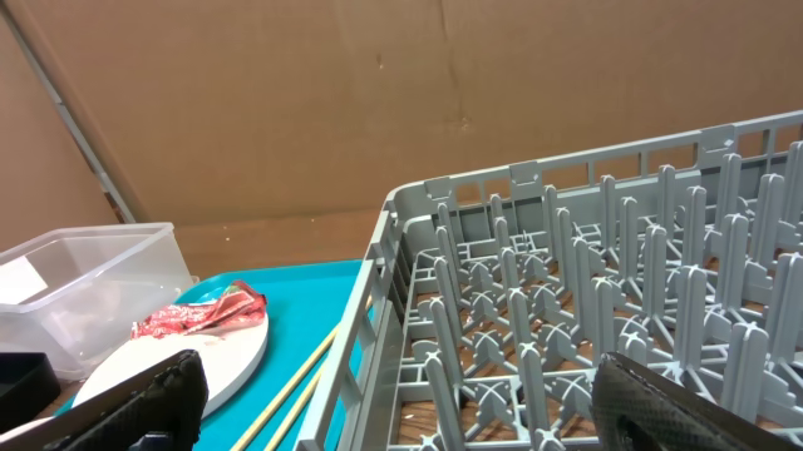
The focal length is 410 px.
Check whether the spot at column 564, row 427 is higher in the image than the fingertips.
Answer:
Nope.
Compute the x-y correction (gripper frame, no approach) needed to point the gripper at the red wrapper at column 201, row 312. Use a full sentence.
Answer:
The sideways and vertical offset from the gripper's axis to the red wrapper at column 201, row 312 is 21.5 centimetres left and 19.9 centimetres down.
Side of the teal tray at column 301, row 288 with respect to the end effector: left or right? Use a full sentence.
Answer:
The side of the gripper that the teal tray at column 301, row 288 is on is the left.
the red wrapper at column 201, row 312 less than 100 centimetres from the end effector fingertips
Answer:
yep
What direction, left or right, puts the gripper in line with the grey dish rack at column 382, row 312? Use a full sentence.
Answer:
To reach the grey dish rack at column 382, row 312, the hand has to go left.
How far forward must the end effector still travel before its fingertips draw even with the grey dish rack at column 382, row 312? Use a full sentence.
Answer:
The forward offset of the grey dish rack at column 382, row 312 from the gripper's fingertips along the approach axis is 19.3 centimetres.
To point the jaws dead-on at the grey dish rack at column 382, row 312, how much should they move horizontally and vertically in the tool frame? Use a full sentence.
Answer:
The alignment correction needed for the grey dish rack at column 382, row 312 in the tool frame is 1.4 centimetres left and 12.7 centimetres down.
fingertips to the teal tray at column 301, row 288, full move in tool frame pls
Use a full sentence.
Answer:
The fingertips will meet the teal tray at column 301, row 288 after a gripper-frame move of 12.3 centimetres left, 21.4 centimetres down and 35.7 centimetres forward.
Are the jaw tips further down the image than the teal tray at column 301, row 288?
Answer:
Yep.
